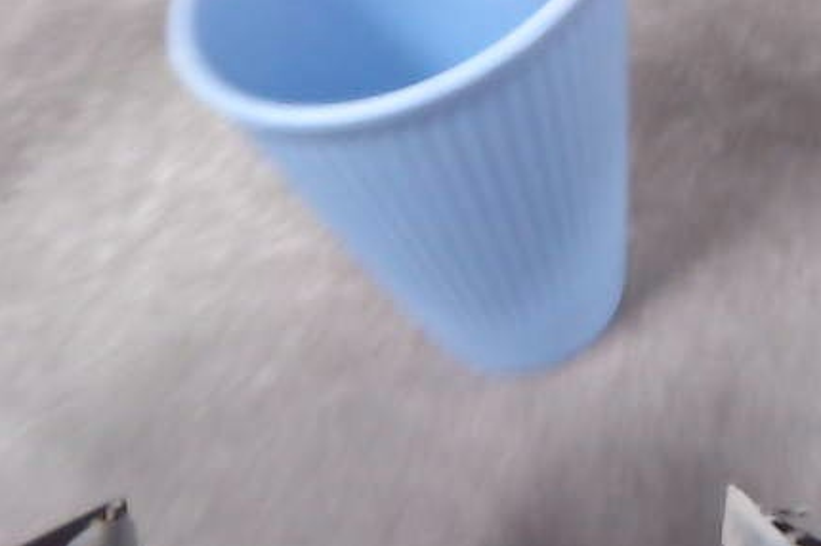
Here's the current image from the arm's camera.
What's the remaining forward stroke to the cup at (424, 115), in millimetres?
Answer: Close to 20 millimetres.
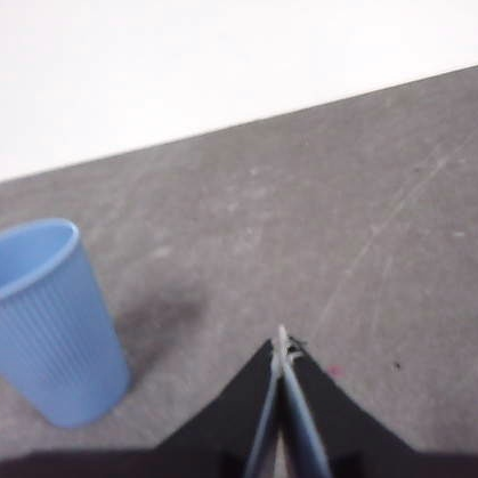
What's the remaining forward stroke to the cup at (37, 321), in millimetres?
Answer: Close to 124 millimetres.
